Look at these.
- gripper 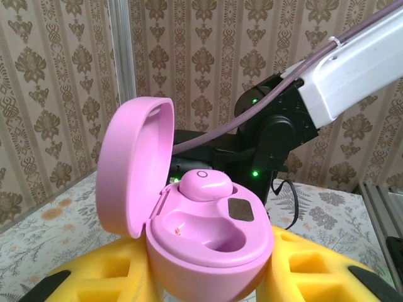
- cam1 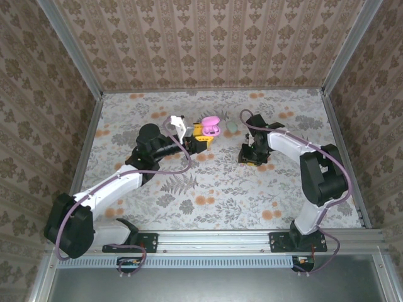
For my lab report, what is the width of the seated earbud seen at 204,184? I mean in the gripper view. About 0.5 inches.
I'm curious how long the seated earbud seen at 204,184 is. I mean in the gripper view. About 0.8 inches.
